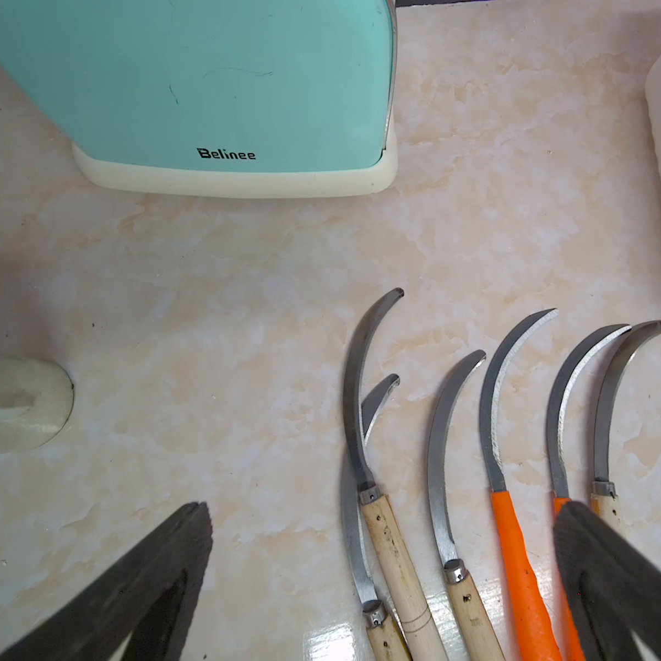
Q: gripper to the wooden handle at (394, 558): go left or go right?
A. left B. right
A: B. right
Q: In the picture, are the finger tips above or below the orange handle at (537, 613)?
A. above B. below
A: A. above
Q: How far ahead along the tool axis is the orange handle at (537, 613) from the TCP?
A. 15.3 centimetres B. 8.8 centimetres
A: B. 8.8 centimetres
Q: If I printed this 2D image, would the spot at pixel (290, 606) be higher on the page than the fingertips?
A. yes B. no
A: B. no
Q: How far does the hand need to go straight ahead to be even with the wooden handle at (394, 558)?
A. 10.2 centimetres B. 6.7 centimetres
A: A. 10.2 centimetres
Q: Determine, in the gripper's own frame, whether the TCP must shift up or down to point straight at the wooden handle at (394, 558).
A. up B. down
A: B. down
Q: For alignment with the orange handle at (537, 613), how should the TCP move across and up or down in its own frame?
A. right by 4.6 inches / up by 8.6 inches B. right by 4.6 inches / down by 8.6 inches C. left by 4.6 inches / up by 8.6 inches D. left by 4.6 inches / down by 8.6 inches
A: B. right by 4.6 inches / down by 8.6 inches
